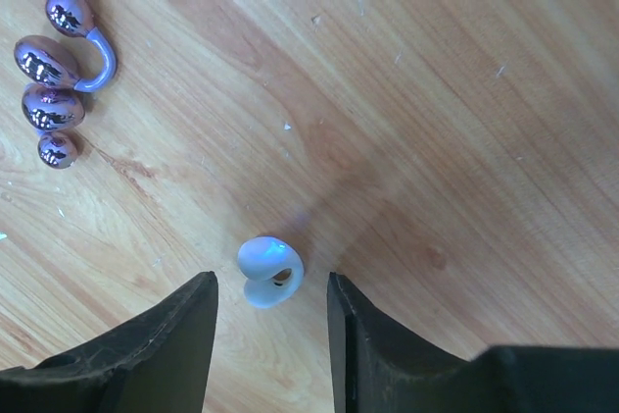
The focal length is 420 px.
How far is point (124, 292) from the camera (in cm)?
18.8
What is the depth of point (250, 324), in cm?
17.6
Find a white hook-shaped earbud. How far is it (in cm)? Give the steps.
Location: (271, 267)
Edges: (245, 276), (302, 264)
Span in the image = sqrt((302 - 245)^2 + (276 - 264)^2) = 58 px
True span: about 2.1 cm
Distance from the camera = focal length * true span / span in the image = 420 * 2.1 / 58 = 15.2 cm
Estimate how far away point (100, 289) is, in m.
0.191
